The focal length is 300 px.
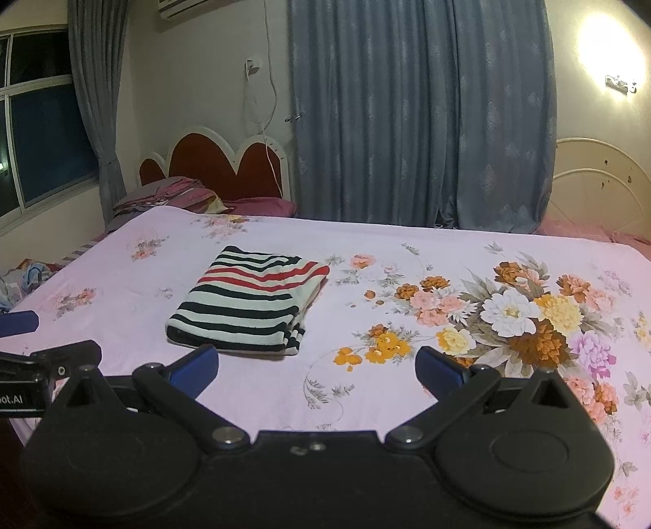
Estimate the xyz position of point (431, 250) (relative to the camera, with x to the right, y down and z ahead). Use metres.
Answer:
(0.267, -0.064, 0.696)

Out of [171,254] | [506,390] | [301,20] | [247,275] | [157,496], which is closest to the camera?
[157,496]

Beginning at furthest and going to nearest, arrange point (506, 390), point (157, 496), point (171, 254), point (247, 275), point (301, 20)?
point (301, 20) > point (171, 254) > point (247, 275) > point (506, 390) > point (157, 496)

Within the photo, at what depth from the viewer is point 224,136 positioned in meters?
1.923

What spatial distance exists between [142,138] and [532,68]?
2.944m

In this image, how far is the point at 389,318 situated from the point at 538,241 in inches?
22.18

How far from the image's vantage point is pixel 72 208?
5.347 feet

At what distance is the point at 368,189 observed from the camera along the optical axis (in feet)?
5.932

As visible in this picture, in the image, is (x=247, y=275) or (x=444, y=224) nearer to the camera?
(x=247, y=275)

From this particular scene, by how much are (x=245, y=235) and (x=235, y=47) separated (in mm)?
1694

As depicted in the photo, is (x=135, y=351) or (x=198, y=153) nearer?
(x=135, y=351)

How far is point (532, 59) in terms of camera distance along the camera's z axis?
107.0 cm

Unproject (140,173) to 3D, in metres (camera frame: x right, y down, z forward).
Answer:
(-1.571, -0.902, 2.198)

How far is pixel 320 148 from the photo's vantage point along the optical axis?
5.766 feet

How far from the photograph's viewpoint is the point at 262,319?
45.7cm

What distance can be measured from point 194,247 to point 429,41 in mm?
1614

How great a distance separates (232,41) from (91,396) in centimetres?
231.1

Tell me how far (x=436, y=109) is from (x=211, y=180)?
1.602 m

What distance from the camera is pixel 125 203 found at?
5.284ft

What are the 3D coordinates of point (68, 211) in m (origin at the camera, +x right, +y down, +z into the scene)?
(-1.848, -0.479, 1.598)

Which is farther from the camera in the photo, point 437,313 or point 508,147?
point 508,147

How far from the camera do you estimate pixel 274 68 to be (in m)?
1.619

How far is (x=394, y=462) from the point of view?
4.9cm
